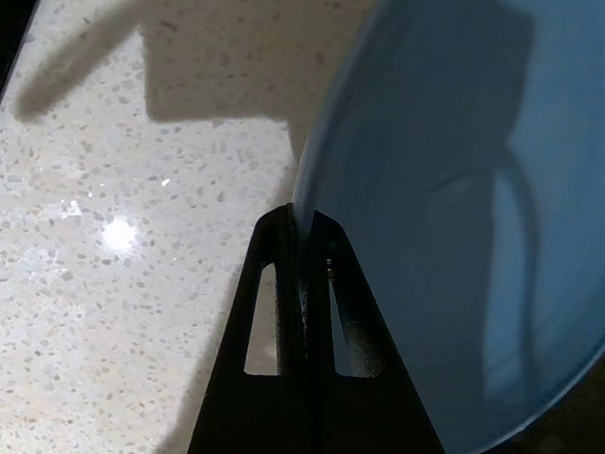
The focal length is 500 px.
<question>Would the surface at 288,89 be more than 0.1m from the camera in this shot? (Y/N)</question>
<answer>Y</answer>
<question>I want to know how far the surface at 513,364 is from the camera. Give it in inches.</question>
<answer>About 8.1in.</answer>
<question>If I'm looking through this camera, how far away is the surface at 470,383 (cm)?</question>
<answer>The camera is 19.7cm from the surface at 470,383.</answer>
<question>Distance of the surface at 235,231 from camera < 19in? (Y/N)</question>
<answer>Y</answer>
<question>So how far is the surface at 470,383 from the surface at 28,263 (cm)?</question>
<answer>Looks like 19.2cm.</answer>
